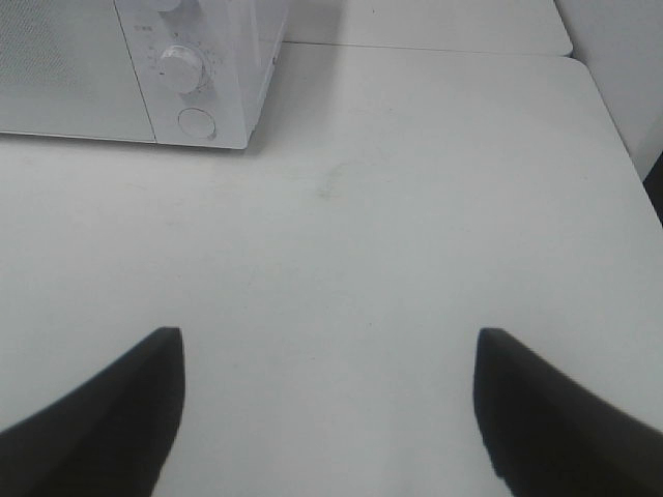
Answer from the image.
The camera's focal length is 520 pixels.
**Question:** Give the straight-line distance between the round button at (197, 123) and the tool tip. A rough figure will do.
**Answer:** 43 cm

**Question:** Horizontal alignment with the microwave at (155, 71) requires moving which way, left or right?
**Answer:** Left

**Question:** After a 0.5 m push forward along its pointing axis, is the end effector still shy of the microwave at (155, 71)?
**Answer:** Nope

